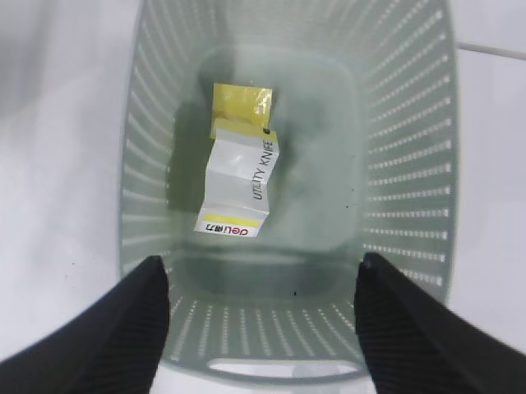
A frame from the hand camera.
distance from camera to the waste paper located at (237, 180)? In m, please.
0.228 m
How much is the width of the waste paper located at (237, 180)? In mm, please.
38 mm
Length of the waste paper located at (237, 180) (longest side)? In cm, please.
9.3 cm
